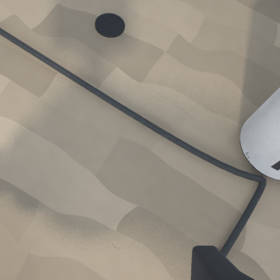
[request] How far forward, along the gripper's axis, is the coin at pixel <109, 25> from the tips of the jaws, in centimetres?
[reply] 18.4 centimetres
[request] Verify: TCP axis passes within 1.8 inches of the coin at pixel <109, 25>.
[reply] no
